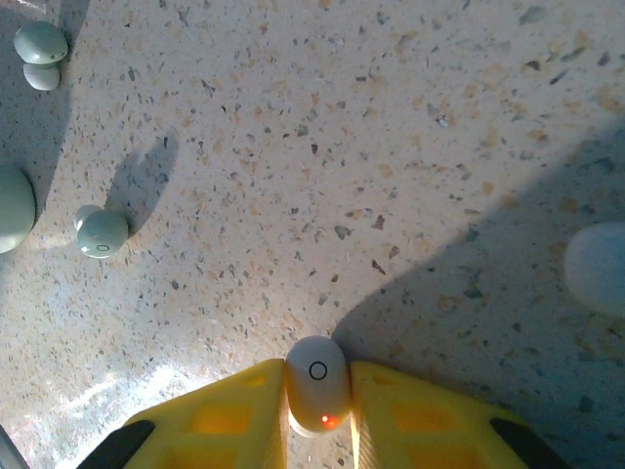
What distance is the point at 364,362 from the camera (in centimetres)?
8.7

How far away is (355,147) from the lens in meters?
0.086

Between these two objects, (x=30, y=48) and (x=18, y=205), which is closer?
(x=30, y=48)

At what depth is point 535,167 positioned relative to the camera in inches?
2.63

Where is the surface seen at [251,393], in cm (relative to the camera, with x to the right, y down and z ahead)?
(-1.2, 3.0, 7.3)

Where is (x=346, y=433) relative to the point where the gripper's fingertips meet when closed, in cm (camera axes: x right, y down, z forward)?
(0.7, 1.6, 0.5)

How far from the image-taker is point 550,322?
6.9 centimetres

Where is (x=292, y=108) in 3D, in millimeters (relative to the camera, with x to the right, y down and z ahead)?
(-5, -32, 95)

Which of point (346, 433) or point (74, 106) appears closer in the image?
point (346, 433)

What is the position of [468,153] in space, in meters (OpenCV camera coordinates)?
(0.030, -0.016, 0.073)

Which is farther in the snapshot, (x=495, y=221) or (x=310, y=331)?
(x=310, y=331)

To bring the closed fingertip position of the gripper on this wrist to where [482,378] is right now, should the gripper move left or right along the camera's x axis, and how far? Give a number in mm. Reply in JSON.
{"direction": "right", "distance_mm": 33}

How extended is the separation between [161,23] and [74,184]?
0.280 ft

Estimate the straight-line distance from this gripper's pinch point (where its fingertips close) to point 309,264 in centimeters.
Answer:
2.9

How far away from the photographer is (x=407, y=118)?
79 mm

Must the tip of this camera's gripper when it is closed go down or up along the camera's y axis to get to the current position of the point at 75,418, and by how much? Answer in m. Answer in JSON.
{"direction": "down", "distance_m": 0.059}

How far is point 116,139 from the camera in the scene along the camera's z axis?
0.142 meters

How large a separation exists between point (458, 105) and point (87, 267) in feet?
0.538

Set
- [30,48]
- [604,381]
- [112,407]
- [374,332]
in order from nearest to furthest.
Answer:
[604,381]
[374,332]
[30,48]
[112,407]

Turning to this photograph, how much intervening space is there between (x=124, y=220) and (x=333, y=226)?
8.9cm

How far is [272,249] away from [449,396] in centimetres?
5.6

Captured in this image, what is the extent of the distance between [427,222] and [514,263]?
0.018m

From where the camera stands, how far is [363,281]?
90 mm

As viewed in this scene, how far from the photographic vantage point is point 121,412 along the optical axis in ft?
0.548

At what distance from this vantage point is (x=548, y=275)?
6.8cm

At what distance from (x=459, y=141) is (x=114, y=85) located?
0.411 ft

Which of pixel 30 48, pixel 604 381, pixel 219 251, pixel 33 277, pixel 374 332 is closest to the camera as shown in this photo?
pixel 604 381
